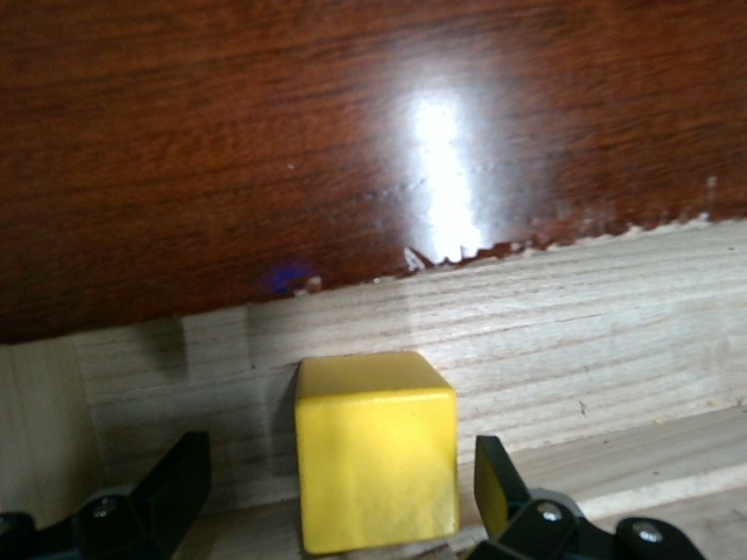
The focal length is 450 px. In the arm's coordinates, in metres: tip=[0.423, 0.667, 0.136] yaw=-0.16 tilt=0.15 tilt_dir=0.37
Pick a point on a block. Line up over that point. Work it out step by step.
Block: pixel (377, 413)
Going straight down, the gripper lands at: (346, 446)
Error right in the image ≈ 0.008 m
Error up in the image ≈ 0.021 m
Image right, in the arm's axes = (cos(yaw), sin(yaw)) = (cos(-0.16), sin(-0.16)) = (0.987, -0.159)
Image up, in the arm's axes = (-sin(yaw), cos(yaw)) = (0.159, 0.987)
Move = error right * image right + error up * image up = 0.008 * (0.987, -0.159) + 0.021 * (0.159, 0.987) = (0.011, 0.019) m
Target = tip + move = (0.423, 0.667) + (0.011, 0.019) = (0.434, 0.686) m
Distance to move = sqrt(0.011^2 + 0.019^2) = 0.022 m
Lined up to begin with (within 0.02 m)? 0.022 >= 0.02, so no
